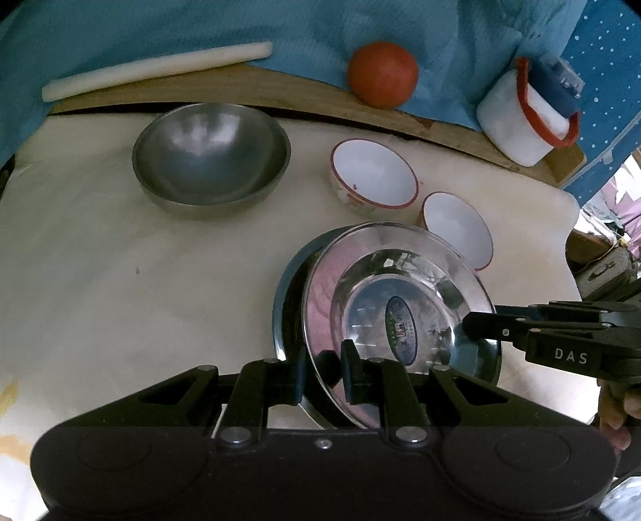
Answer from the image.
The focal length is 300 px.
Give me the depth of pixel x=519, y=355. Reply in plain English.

The estimated depth of pixel x=519, y=355 from the camera is 25.2 cm.

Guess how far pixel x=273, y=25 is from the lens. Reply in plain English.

From the lens, pixel x=273, y=25 is about 21.8 cm away.

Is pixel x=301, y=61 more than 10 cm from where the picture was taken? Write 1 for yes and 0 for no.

1

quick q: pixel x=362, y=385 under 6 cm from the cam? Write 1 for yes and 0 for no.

0

